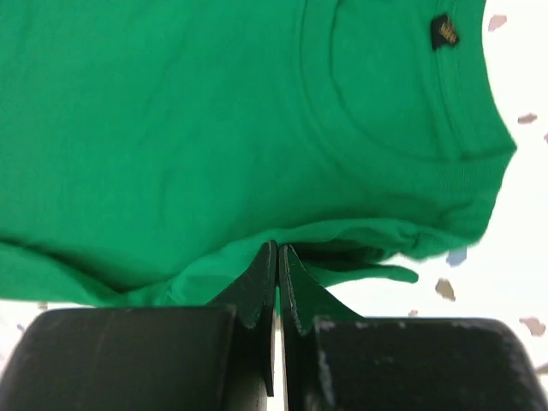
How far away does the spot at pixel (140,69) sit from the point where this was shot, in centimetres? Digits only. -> 23.5
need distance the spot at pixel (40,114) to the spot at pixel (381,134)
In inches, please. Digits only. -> 10.1
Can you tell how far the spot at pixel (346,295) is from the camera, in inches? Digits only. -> 9.9
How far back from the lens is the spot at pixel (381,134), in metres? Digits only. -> 0.215
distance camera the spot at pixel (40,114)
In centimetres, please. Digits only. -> 26.0
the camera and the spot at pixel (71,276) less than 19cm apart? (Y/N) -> N
